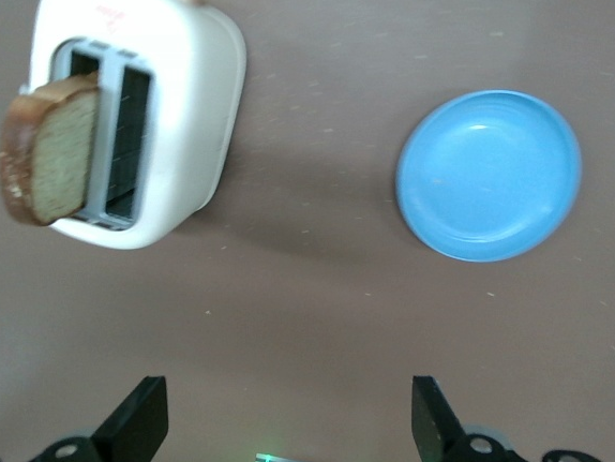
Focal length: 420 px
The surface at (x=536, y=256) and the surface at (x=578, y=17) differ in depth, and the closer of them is the surface at (x=578, y=17).
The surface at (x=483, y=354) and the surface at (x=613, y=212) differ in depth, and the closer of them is the surface at (x=613, y=212).
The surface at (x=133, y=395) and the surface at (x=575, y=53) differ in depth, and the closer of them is the surface at (x=133, y=395).
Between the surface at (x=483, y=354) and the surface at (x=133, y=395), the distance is 53.9 cm.
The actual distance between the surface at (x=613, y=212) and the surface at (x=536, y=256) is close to 10.2 cm.
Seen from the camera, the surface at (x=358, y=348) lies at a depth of 57.9 cm.
